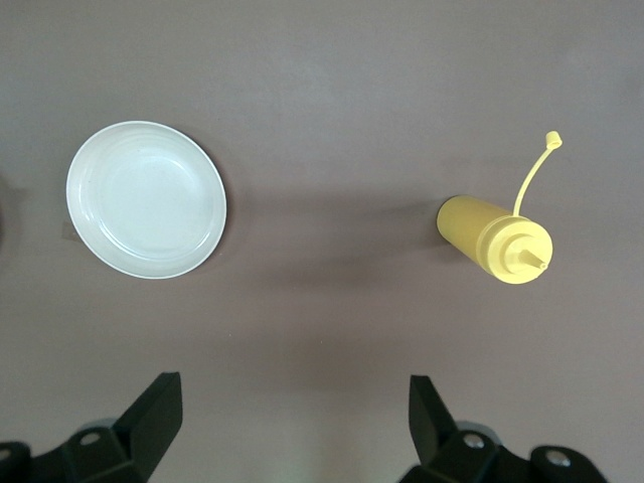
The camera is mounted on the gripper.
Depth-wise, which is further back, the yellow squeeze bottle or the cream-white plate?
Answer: The cream-white plate.
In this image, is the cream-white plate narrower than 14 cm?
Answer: No.
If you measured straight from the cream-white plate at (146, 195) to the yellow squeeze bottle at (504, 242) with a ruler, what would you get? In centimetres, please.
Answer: 42 cm.
